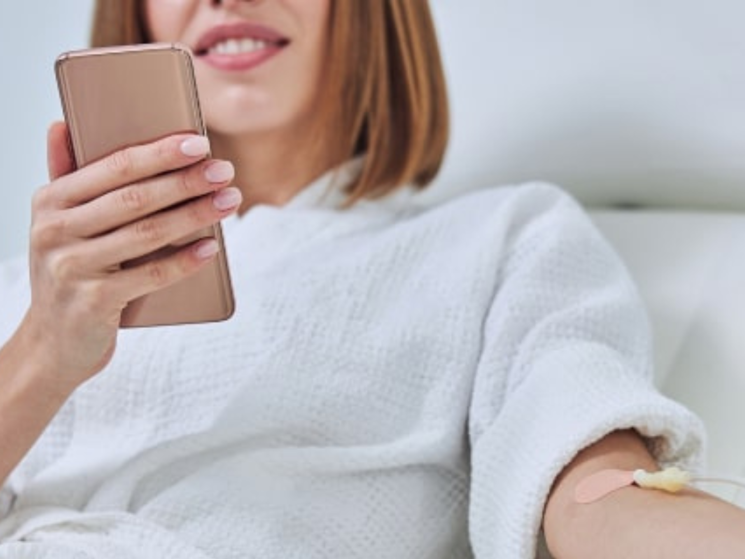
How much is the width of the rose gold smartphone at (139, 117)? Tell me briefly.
The real width of the rose gold smartphone at (139, 117) is roughly 6.9 centimeters.
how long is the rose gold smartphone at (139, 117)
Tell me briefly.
Along its longest axis, the rose gold smartphone at (139, 117) measures 15.0 centimeters.
